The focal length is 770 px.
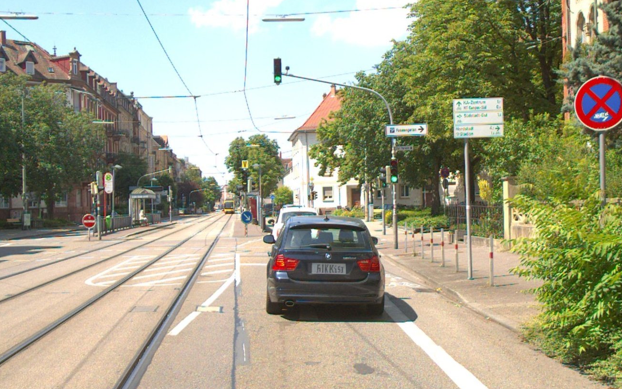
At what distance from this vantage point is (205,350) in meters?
8.49

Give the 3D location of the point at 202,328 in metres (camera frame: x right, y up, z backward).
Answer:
(-1.39, -1.64, -9.89)

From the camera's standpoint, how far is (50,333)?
9822mm

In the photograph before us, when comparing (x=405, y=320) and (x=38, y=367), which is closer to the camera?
(x=38, y=367)

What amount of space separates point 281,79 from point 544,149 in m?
9.52

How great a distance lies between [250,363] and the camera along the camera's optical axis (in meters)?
7.65

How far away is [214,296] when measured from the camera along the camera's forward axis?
1364 centimetres

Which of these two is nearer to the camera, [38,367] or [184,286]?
[38,367]

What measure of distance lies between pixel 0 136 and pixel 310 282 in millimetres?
47787

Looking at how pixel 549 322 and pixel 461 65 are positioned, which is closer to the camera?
pixel 549 322

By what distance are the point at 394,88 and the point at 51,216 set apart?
41.8m

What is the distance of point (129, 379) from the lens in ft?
23.0

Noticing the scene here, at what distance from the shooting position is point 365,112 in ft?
161

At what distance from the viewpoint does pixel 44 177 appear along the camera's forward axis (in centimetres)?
6710

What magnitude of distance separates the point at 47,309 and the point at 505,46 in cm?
3116

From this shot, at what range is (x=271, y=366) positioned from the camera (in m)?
7.65

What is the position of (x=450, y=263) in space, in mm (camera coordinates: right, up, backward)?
(3470, -1644, -19297)

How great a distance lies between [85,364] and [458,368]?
12.1ft

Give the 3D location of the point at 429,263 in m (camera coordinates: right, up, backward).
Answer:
(3.03, -1.68, -19.82)

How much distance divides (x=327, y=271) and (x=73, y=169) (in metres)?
62.4

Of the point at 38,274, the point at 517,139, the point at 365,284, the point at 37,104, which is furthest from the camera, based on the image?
the point at 37,104

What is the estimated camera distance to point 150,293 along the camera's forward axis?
14.0m

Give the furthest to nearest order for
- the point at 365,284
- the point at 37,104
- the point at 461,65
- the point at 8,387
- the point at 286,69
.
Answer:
the point at 37,104 > the point at 461,65 > the point at 286,69 > the point at 365,284 > the point at 8,387
